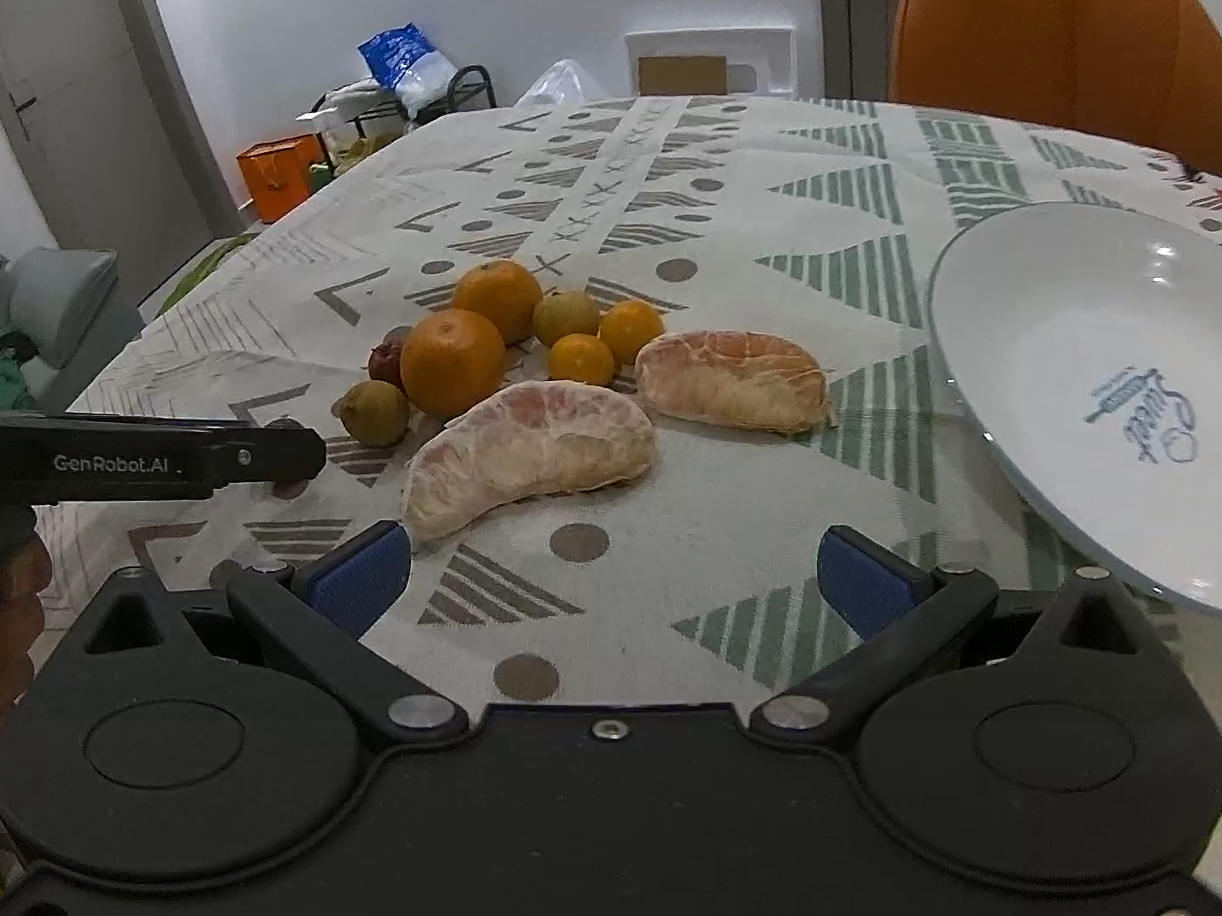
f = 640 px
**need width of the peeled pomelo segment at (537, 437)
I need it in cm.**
4 cm.

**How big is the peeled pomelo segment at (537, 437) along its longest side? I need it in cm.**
9 cm.

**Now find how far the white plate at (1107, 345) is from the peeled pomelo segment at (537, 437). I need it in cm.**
24 cm.

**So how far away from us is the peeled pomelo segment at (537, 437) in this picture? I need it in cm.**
22 cm.

